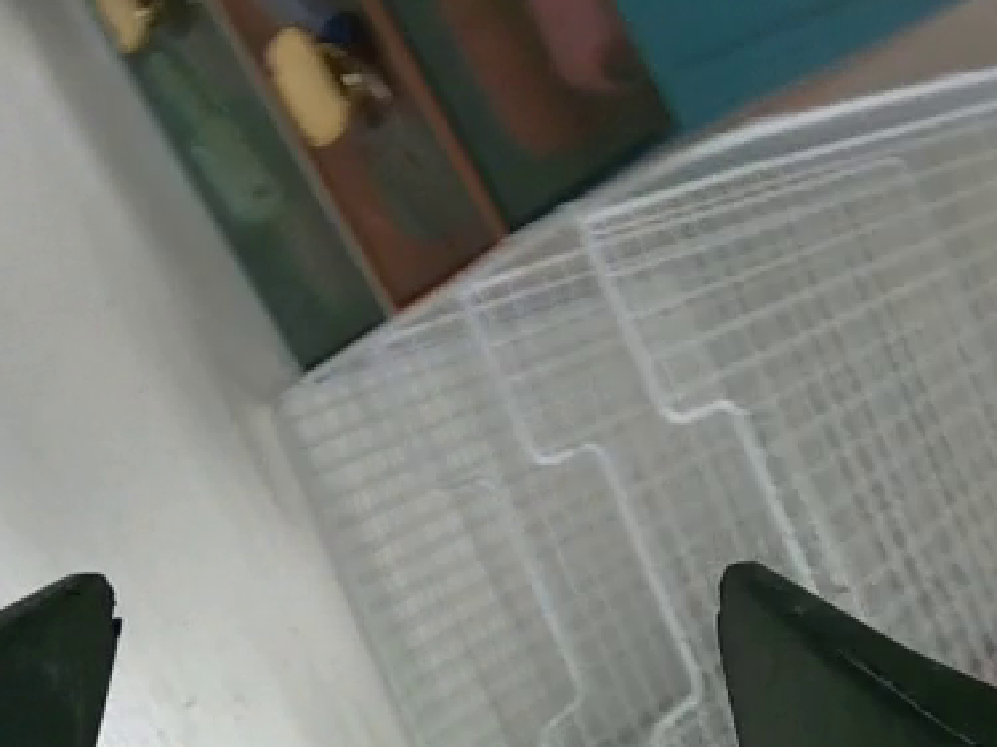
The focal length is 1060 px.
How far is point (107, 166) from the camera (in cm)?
43.6
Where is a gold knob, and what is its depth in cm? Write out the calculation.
Position in the image: (325, 86)
Endpoints: (289, 28), (353, 123)
Span in the image = √((353 − 289)² + (123 − 28)²) = 115 px
Physical span ≈ 3.8 cm
Distance = focal length × physical span ÷ span in the image = 1060 × 3.8 ÷ 115 = 35.0 cm
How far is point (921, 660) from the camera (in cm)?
10.3
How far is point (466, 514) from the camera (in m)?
0.495
